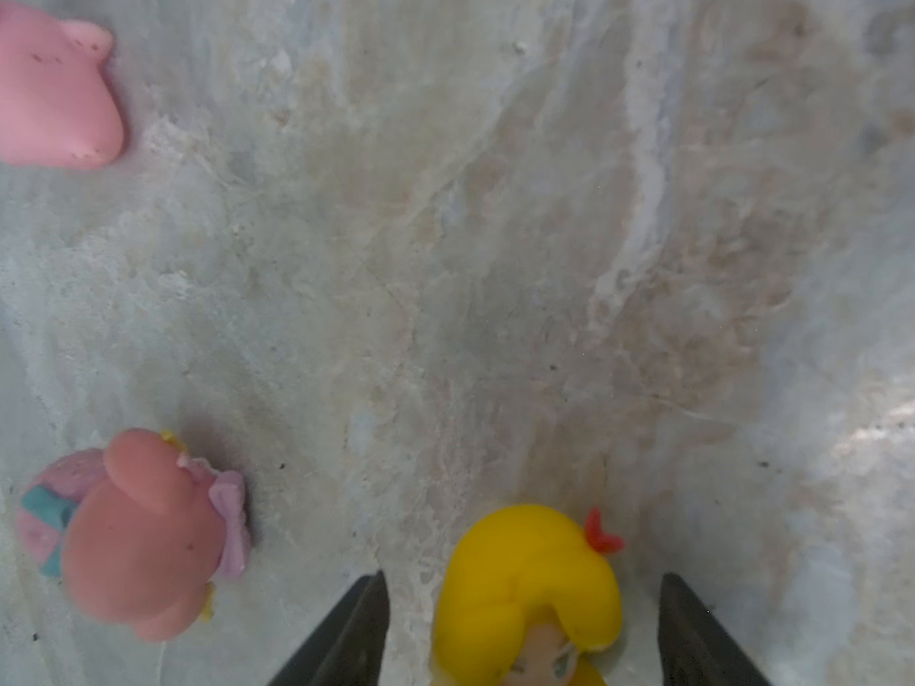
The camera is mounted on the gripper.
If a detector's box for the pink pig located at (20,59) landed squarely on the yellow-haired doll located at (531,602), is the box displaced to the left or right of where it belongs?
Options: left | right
right
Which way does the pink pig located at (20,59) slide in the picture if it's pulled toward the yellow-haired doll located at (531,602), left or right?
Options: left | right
right
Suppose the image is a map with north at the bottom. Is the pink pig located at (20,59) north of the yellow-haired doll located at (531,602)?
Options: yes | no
no
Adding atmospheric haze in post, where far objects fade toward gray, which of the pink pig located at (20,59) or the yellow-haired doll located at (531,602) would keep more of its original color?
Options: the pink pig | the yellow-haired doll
the yellow-haired doll
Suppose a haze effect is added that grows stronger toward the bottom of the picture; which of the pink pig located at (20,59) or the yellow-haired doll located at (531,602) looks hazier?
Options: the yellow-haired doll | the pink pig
the yellow-haired doll
